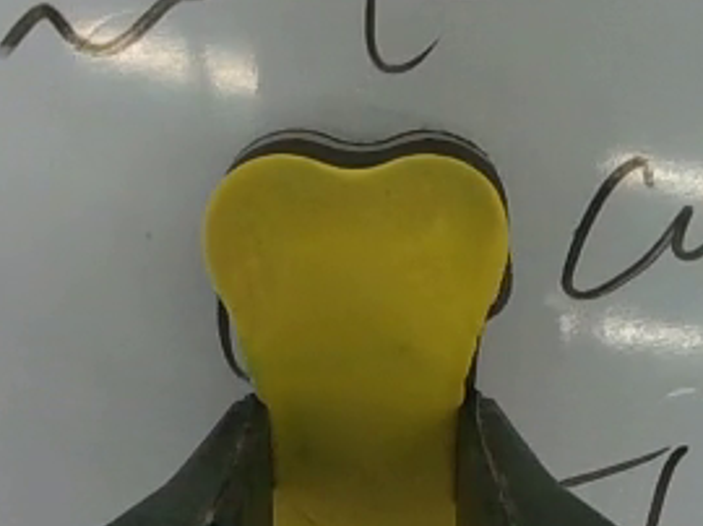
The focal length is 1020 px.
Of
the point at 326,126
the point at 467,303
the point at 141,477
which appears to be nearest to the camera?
the point at 467,303

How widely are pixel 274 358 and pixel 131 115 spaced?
0.044 m

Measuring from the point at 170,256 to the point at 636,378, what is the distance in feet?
0.268

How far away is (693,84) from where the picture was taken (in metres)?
0.149

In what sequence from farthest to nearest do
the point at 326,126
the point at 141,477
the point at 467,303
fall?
the point at 141,477, the point at 326,126, the point at 467,303

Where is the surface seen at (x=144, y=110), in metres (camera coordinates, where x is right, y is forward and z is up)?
(-0.030, 0.152, 0.022)

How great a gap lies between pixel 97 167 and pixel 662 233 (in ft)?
0.291

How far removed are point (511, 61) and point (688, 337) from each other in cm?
5.9

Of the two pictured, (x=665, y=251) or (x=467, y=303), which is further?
(x=665, y=251)

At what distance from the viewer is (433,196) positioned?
126 millimetres

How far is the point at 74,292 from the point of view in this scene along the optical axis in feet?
0.553

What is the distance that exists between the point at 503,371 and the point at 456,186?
0.056m

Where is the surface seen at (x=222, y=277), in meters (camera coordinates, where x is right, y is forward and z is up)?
(-0.017, 0.134, -0.002)

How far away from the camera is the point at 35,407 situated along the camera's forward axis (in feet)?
0.591

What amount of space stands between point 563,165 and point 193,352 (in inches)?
2.69

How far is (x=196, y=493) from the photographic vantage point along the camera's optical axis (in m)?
0.106

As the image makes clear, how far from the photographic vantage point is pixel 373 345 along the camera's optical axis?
0.135 meters

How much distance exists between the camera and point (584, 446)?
0.180 metres

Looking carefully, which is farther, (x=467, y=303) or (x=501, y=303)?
(x=501, y=303)

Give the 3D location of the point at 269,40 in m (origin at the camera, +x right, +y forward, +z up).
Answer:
(-0.012, 0.146, 0.031)

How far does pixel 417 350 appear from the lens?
0.135 m

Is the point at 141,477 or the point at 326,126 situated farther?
the point at 141,477

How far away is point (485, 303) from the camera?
0.437ft
